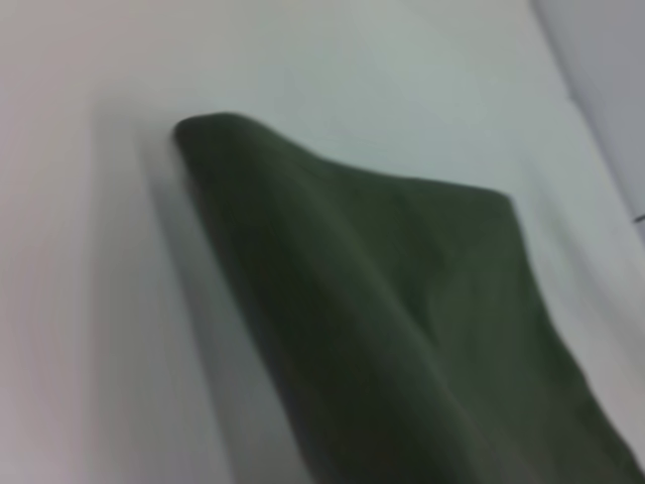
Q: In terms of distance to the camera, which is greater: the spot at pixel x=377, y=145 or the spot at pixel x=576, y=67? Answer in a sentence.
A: Between the spot at pixel x=377, y=145 and the spot at pixel x=576, y=67, the object deeper in the scene is the spot at pixel x=576, y=67.
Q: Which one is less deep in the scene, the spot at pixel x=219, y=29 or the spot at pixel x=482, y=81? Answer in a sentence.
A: In the comparison between the spot at pixel x=219, y=29 and the spot at pixel x=482, y=81, the closer to the camera is the spot at pixel x=219, y=29.
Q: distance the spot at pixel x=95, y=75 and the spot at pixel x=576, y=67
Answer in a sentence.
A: The 3D distance between the spot at pixel x=95, y=75 and the spot at pixel x=576, y=67 comes to 0.753 m.
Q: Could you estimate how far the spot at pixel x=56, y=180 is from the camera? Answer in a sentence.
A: From where the picture was taken, the spot at pixel x=56, y=180 is about 0.214 m away.
